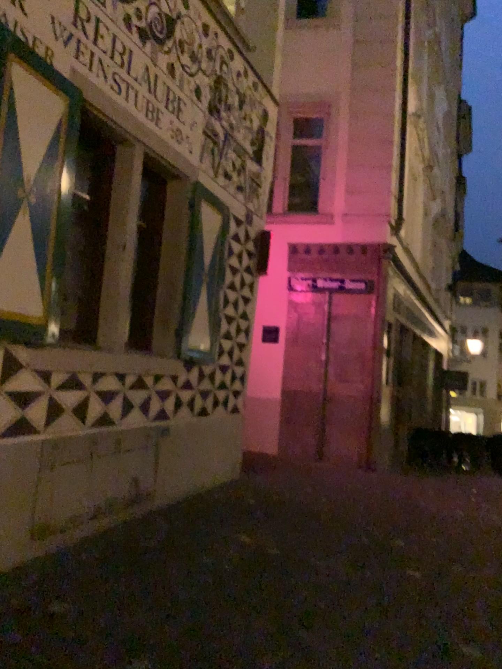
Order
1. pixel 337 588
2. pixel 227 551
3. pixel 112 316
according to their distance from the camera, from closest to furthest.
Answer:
pixel 337 588 < pixel 227 551 < pixel 112 316

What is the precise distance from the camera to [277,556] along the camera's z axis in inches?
149

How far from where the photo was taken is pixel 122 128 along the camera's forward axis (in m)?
3.98

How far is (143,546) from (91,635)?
122 centimetres

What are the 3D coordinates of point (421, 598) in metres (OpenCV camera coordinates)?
(1.01, 1.60, 3.31)

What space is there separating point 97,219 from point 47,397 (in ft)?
4.70

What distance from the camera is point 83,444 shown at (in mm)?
3785

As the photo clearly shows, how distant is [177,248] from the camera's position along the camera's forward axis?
194 inches

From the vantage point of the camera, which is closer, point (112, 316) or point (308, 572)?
point (308, 572)

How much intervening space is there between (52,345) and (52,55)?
5.63ft

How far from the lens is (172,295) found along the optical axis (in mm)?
4895

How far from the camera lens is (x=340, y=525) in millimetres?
4840

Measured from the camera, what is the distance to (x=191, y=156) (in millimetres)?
4848

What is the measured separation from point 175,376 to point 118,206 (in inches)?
61.6

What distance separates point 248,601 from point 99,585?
2.70ft

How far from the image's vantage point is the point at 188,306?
4.93 meters

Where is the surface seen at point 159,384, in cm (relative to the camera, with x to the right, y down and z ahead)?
(-76, 48, 472)

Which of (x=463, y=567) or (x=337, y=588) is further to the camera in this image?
(x=463, y=567)

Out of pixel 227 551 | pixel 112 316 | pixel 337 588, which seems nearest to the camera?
pixel 337 588

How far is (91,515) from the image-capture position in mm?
3848

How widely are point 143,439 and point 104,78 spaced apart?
270 cm

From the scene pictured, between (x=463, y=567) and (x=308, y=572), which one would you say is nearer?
(x=308, y=572)

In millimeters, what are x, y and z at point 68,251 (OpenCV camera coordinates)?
(-1110, -466, 3418)
